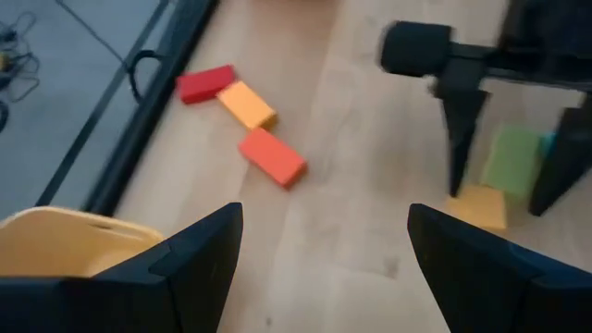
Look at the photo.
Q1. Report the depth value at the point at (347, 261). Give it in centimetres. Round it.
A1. 23 cm

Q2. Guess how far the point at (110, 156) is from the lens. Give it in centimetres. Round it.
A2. 28 cm

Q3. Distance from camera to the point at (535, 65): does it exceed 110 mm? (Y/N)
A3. Y

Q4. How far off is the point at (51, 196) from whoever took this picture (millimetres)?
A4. 1307 mm

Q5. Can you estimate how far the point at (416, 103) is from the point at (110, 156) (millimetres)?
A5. 294 mm

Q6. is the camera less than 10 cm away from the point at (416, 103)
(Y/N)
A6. N

